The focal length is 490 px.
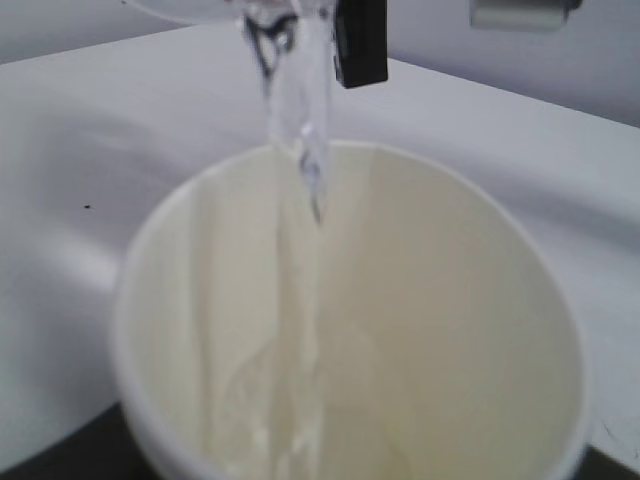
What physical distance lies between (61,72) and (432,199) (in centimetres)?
39.5

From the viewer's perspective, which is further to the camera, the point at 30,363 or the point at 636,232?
the point at 636,232

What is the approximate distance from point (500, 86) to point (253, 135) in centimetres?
31.3

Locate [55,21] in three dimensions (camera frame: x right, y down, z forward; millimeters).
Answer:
(-239, -183, 448)

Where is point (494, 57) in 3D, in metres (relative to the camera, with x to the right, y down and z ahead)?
(0.187, -0.178, 0.530)

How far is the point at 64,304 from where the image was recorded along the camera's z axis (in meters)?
0.20

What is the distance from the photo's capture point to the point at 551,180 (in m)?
0.36

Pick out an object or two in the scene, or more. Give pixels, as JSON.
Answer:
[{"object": "cup", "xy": [439, 299]}, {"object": "stream", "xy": [300, 131]}]

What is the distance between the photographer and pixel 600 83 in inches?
19.00

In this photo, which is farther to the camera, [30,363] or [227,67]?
[227,67]

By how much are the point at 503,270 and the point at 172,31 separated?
21.84 inches

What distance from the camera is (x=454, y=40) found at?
54.8cm

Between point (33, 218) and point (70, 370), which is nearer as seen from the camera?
point (70, 370)

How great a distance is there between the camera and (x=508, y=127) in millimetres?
440

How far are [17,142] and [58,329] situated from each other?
168mm

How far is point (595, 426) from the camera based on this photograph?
0.18 m

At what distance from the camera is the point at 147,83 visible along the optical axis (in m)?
0.42

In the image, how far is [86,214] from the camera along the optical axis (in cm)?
25.0
